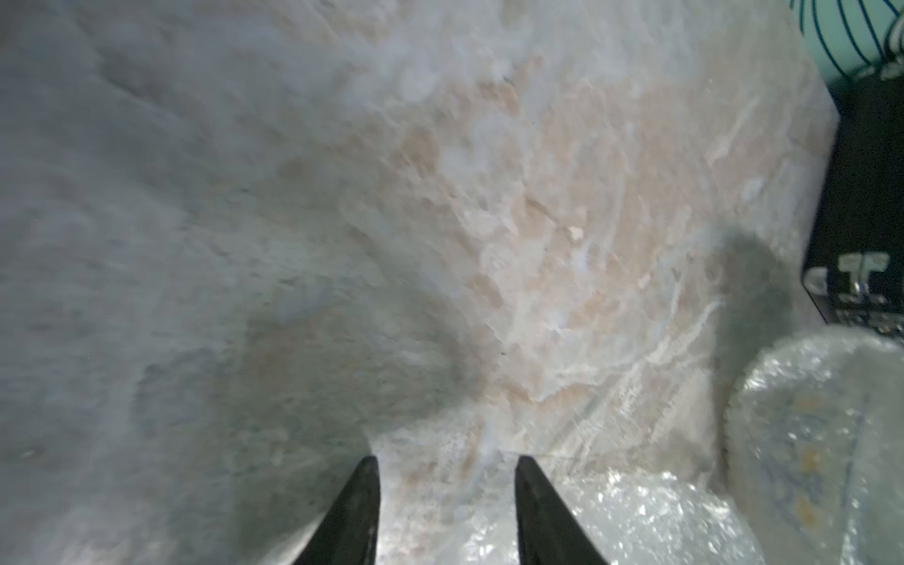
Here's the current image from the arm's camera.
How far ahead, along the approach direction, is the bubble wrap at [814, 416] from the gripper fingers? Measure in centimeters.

4.8 centimeters

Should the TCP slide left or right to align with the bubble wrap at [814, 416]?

right

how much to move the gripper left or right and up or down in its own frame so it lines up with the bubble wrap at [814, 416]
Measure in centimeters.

18.0 centimeters right; 3.5 centimeters down

